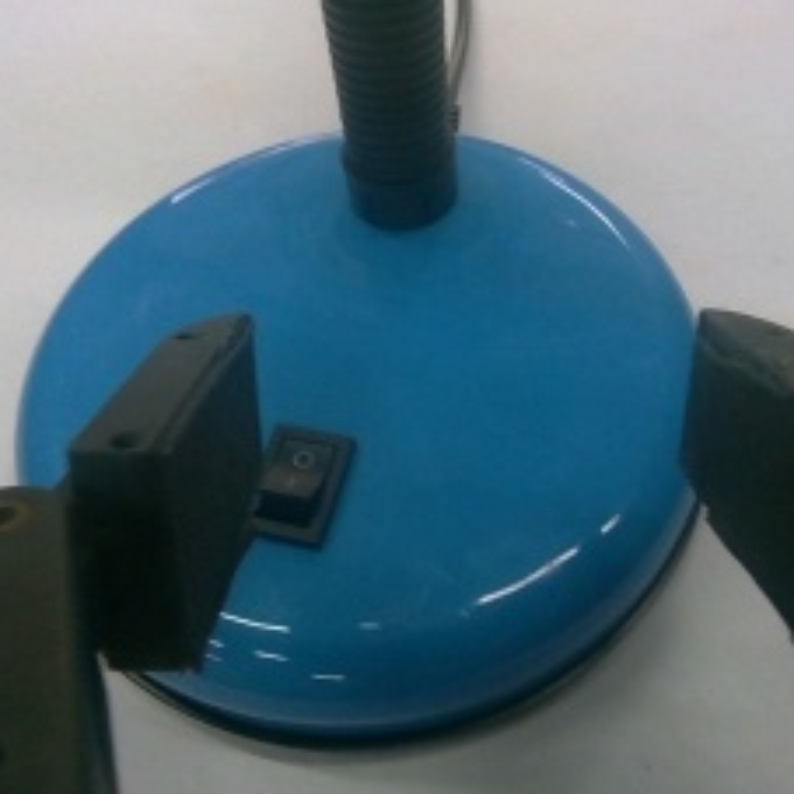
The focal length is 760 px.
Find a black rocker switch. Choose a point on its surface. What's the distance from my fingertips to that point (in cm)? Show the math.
Where the fingertips would meet: pixel (478, 432), depth ~ 11.2 cm
Black rocker switch: pixel (309, 452), depth ~ 13.2 cm
Forward = object depth - fingertip depth = 13.2 - 11.2 = 2.0 cm
Right of the fingertips ~ -2.8 cm
Down from the fingertips ~ 0.5 cm
Straight-line distance = sqrt(forward**2 + right**2 + down**2) = sqrt(2.0**2 + (-2.8)**2 + 0.5**2) = 3.5 cm
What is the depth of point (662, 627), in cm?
13.5
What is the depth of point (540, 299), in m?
0.151
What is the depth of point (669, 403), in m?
0.137
